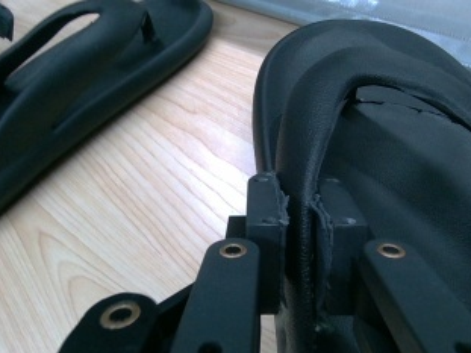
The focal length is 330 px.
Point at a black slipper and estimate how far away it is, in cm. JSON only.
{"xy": [26, 109], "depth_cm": 20.5}
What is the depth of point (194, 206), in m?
0.197
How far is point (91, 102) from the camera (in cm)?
22.9
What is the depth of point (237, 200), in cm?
19.3
